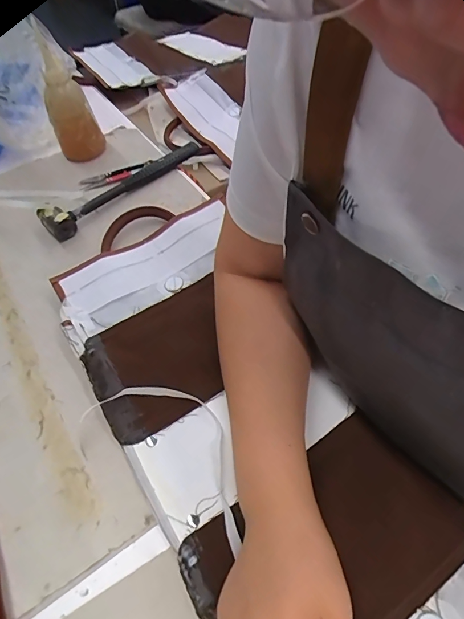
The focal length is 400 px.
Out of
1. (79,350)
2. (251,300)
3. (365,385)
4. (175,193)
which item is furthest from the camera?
(175,193)

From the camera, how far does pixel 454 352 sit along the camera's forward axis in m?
0.185

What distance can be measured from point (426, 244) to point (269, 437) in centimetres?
17.1

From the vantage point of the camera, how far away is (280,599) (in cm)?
22.2

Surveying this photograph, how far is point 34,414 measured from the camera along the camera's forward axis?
0.372m

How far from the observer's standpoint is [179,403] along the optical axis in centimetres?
36.3

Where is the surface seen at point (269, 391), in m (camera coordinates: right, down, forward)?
(0.029, 0.064, 0.306)

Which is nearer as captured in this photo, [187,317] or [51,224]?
[187,317]

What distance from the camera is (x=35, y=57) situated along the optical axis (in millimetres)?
747

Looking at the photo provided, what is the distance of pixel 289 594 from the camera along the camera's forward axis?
22.4 centimetres

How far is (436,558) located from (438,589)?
0.018m

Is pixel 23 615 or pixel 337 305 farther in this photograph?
pixel 23 615

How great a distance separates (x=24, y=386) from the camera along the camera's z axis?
1.290ft

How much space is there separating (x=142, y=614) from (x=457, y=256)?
0.312 metres

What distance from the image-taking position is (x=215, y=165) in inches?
23.58

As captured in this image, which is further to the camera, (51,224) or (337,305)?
(51,224)

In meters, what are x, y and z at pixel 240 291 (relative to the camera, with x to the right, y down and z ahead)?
(0.008, -0.016, 0.350)

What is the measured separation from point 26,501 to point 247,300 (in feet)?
0.814

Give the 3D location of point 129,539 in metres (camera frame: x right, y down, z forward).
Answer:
(-0.080, 0.180, 0.309)

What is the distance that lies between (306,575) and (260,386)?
4.96 inches

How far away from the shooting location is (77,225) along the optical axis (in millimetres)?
508

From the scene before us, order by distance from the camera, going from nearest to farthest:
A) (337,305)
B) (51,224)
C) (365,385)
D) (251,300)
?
(337,305) → (365,385) → (251,300) → (51,224)

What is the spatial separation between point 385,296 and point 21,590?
1.085 ft
